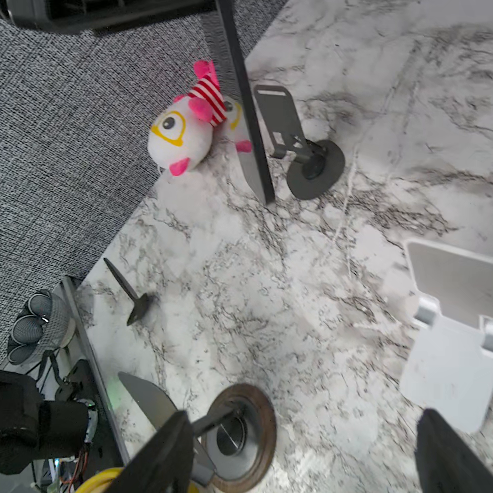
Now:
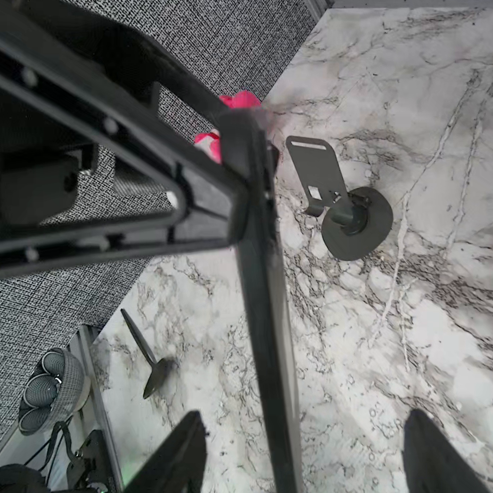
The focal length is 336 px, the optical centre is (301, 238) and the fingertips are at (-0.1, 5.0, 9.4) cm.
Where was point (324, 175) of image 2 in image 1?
[286, 121]
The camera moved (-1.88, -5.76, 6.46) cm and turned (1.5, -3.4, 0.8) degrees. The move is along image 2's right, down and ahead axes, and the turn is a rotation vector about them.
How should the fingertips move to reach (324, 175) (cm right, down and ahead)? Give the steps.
Same point in image 1: (286, 121)
Lens distortion: small, but non-square pixels can throw off triangulation
Estimated depth ≈ 30.0 cm
Right of the camera ≈ 2.1 cm
Down from the camera ≈ -5.3 cm
Offset = (right, down, depth) - fingertips = (2.1, -5.3, 30.0) - (-0.1, 5.0, 9.4) = (2.2, -10.3, 20.6) cm
Is that point where the fingertips would close? no
